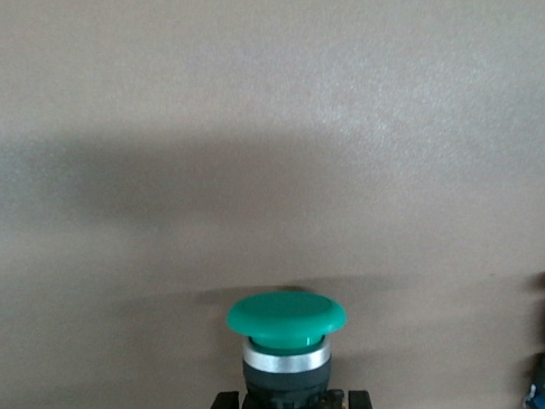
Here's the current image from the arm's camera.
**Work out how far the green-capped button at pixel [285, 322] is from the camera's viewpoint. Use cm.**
13.3 cm

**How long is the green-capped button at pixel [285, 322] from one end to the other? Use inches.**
1.4 in

